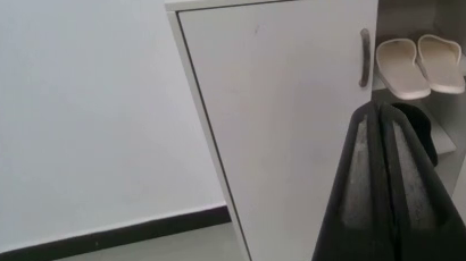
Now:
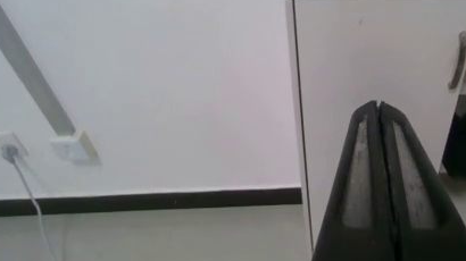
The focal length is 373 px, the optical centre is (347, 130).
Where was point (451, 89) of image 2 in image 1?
[363, 86]
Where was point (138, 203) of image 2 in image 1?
[51, 252]
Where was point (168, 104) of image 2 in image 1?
[68, 139]
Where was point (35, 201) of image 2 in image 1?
out of view
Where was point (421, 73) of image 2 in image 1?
[329, 74]
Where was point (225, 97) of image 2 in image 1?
[134, 121]
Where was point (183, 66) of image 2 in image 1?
[78, 94]
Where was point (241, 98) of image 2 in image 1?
[152, 120]
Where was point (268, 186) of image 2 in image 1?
[200, 208]
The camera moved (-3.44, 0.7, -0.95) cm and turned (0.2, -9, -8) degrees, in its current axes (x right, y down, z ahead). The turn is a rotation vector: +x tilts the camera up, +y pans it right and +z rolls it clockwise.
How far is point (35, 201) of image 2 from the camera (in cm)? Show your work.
Match in image 1: out of view, so can't triangulate
Estimated depth ≈ 93.8 cm
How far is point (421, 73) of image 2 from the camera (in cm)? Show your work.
Match in image 1: (329, 74)
Lens distortion: small
Without the rotation = (329, 74) rotated by (-0.2, 9, 8) degrees = (396, 77)
Shift in x = 396 - 421 = -25 px
Pixels from centre = 396 - 347 = 49 px
Depth = (focal length × move right - pixels from centre × move ahead) / shift = (373 × (-3.44) - 49 × (-0.95)) / (-25) = (-1283.12 - (-46.55)) / (-25) = -1236.57 / (-25) = 49.5 cm
